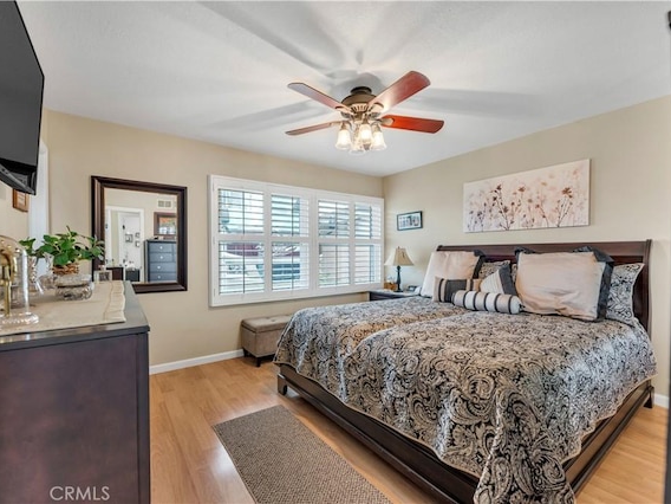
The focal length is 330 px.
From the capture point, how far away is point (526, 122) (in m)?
3.02

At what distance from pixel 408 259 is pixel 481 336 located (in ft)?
8.10

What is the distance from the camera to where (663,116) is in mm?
2554

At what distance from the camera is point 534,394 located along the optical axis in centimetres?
139

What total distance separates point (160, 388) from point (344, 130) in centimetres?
265

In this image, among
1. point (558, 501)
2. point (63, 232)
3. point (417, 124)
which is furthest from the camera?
point (63, 232)

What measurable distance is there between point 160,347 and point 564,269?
364 centimetres

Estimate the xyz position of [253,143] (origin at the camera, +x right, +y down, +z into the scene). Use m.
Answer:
(-0.88, -1.16, 3.51)

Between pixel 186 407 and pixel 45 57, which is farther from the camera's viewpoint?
pixel 186 407

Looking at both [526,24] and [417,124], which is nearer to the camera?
[526,24]

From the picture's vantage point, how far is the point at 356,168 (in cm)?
455

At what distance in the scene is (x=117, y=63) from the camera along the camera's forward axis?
2.00 meters

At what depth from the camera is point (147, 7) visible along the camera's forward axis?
1.57 metres

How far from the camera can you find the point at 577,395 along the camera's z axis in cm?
158

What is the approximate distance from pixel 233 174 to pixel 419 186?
2.42 meters

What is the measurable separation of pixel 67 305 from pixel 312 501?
145 centimetres

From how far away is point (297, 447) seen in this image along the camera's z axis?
6.75 ft

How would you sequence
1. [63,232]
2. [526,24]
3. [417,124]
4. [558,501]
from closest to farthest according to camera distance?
[558,501] < [526,24] < [417,124] < [63,232]

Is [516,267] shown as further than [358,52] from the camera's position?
Yes

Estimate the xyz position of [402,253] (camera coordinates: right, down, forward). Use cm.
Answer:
(88, 2, 440)

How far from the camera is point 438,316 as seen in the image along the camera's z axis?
2.62 meters

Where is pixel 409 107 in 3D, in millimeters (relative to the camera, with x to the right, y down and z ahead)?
(589, -1161, 2655)

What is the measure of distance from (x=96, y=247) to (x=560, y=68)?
310 centimetres
